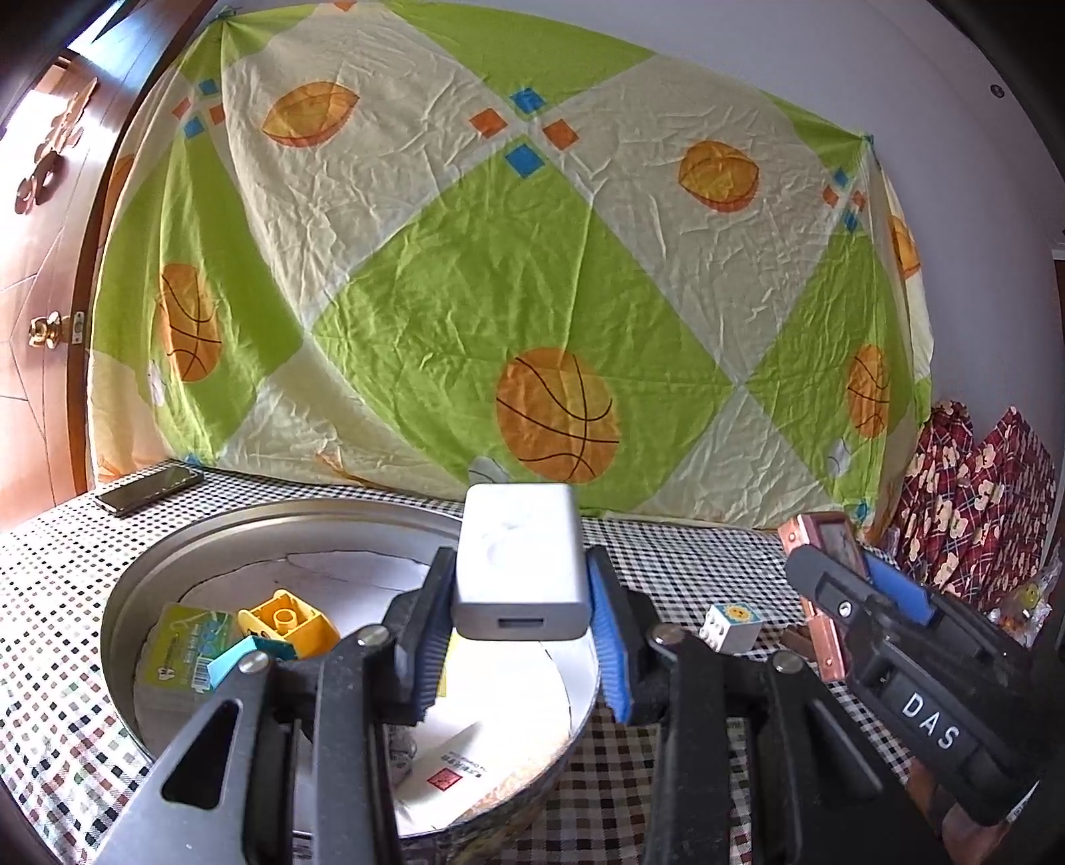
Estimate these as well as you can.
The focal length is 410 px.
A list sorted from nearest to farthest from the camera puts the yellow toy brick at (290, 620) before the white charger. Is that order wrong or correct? Wrong
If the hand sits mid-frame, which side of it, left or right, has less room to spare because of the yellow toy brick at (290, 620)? Left
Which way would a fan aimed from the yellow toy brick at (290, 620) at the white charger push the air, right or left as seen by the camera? Right
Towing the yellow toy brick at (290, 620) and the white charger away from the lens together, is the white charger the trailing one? Yes
